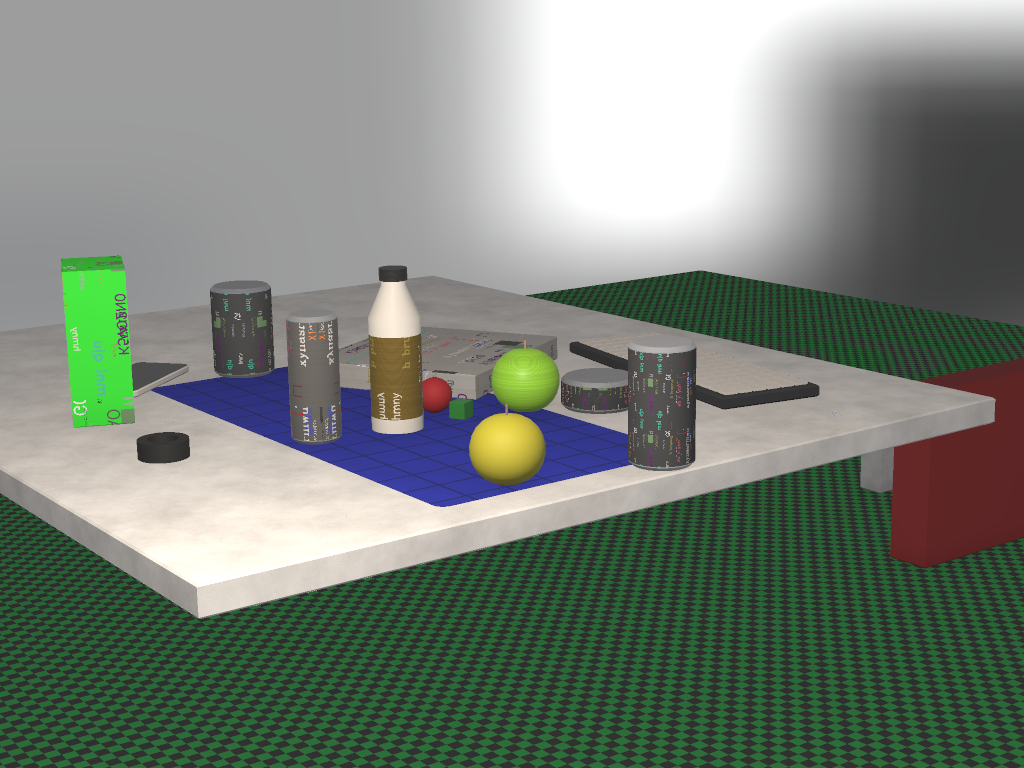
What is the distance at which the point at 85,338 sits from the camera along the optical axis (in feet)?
5.918

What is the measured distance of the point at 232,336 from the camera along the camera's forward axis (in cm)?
203.3

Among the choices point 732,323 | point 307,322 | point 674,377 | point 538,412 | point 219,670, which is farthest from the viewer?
point 732,323

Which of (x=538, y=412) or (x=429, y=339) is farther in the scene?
(x=429, y=339)

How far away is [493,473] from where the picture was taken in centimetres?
155.5

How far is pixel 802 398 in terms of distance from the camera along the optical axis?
1902 millimetres

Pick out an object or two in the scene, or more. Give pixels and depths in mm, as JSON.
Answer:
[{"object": "bottle", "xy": [395, 356], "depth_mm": 1755}, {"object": "ball", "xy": [436, 395], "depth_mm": 1839}]

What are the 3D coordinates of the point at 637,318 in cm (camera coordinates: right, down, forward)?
(51.5, -26.9, 687.9)

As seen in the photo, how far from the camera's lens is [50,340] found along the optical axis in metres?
2.298

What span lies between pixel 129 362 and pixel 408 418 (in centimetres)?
31.6

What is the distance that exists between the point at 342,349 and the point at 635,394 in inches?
22.04

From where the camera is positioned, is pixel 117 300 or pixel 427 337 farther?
pixel 427 337

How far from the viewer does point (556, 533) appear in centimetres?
413.8

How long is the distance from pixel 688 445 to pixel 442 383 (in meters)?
0.340

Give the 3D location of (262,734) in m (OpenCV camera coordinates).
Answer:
(-0.451, 0.633, 3.029)

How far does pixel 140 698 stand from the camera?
3.194 m

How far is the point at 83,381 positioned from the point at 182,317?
64.5cm

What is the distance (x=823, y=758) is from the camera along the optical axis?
9.513ft
